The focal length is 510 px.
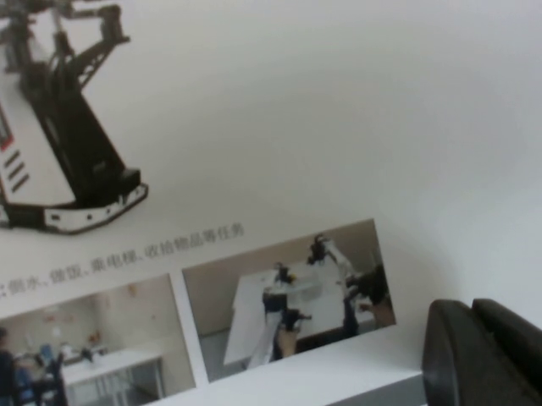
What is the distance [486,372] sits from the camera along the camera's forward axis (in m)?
0.081

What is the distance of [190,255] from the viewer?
118mm

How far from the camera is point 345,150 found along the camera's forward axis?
0.415 feet

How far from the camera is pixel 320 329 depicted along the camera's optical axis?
0.398ft

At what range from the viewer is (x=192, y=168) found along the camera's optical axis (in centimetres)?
11.6

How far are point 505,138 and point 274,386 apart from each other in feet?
0.293

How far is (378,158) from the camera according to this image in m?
0.130

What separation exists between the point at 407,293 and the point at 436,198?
0.027 metres

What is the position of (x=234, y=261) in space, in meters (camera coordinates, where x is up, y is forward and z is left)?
(-0.012, 0.120, 0.008)

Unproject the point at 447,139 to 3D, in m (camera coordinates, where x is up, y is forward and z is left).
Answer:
(0.019, 0.136, -0.047)

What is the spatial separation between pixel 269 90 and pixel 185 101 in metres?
0.020

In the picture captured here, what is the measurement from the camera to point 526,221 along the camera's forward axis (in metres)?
0.140

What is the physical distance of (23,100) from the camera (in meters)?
0.112

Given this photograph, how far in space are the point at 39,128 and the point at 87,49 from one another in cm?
2.1

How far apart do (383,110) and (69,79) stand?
75mm

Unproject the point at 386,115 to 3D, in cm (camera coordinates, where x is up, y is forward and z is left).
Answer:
(2.4, 13.1, -3.0)

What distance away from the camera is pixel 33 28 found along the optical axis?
11.1 centimetres

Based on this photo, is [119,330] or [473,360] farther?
[119,330]

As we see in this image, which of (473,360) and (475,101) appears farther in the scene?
(475,101)
